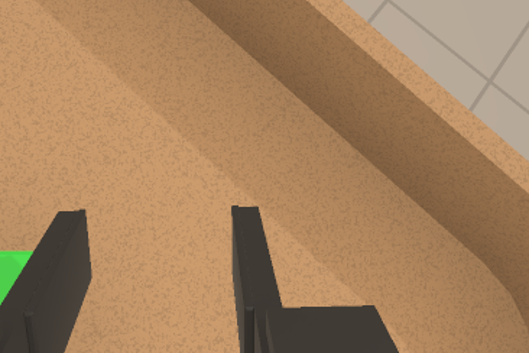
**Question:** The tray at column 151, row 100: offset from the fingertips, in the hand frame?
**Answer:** 0.8 centimeters to the left / 1.3 centimeters up / 7.3 centimeters forward.

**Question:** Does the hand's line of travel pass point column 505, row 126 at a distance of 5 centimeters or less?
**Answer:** No.

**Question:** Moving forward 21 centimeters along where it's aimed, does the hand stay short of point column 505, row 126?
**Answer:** No.

